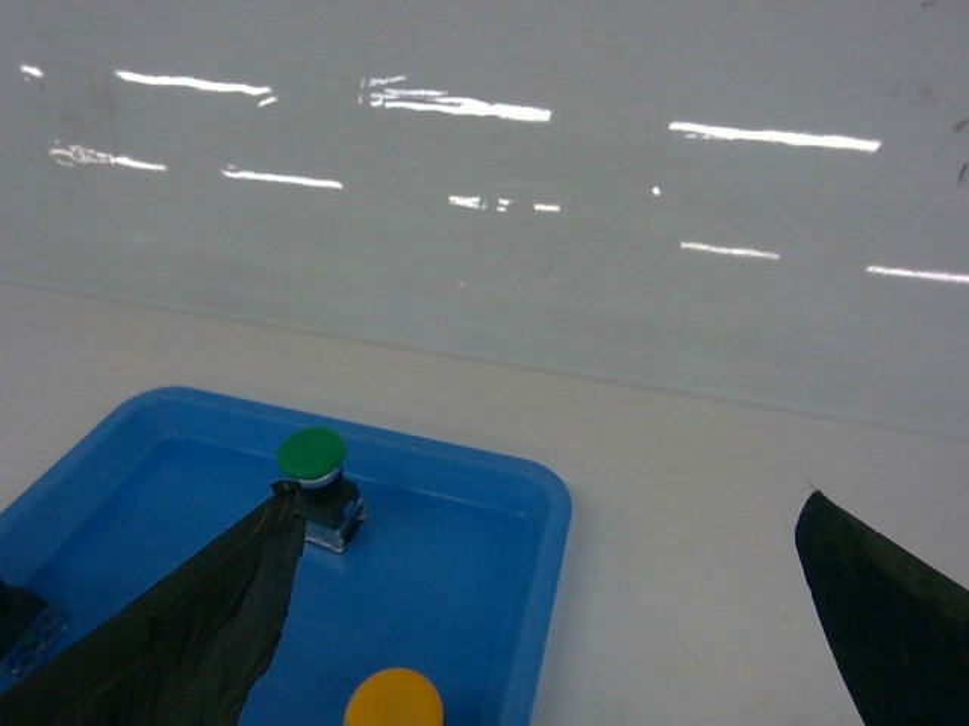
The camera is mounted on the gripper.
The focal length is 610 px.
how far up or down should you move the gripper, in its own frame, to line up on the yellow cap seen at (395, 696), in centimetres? down: 16.6 centimeters
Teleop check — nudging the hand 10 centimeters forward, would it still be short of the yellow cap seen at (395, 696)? no
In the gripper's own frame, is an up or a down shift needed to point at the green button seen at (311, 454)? down
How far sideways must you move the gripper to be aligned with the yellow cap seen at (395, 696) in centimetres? left: 5.1 centimeters
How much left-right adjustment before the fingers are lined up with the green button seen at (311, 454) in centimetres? left: 11.7 centimeters
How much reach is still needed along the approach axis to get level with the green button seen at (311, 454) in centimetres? 19.7 centimeters
